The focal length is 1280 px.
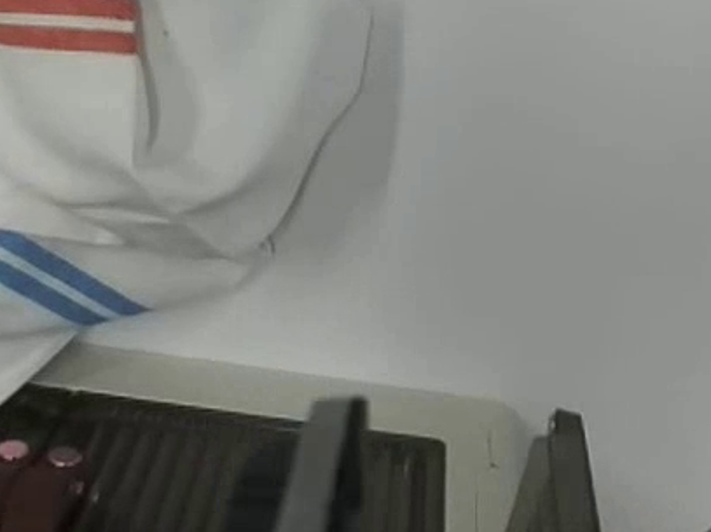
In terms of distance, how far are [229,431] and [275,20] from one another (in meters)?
0.220

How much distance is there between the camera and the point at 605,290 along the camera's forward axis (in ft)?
2.260

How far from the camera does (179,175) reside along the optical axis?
57.5 centimetres

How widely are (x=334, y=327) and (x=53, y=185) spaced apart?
7.34 inches

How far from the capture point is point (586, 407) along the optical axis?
2.371 ft

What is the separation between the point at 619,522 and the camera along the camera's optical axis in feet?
2.478

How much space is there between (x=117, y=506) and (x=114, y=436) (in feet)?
0.193

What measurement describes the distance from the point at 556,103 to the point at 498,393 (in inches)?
6.90

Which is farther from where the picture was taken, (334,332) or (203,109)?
(334,332)

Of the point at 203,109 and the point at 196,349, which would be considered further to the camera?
the point at 196,349

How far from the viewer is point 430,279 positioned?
69.7cm

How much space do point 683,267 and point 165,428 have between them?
0.287 metres

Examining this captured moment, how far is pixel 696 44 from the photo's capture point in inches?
24.60

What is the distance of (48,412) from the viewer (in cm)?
67.5

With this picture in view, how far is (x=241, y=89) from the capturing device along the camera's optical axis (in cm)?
58.4

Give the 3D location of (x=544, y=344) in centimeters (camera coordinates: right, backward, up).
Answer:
(10.6, -70.8, -4.4)

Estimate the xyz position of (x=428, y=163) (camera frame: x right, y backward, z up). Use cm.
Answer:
(3.9, -66.7, 5.3)

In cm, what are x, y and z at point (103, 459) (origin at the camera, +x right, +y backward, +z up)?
(-12.2, -64.0, -9.6)

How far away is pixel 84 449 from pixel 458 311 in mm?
209

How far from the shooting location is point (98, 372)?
0.710 metres
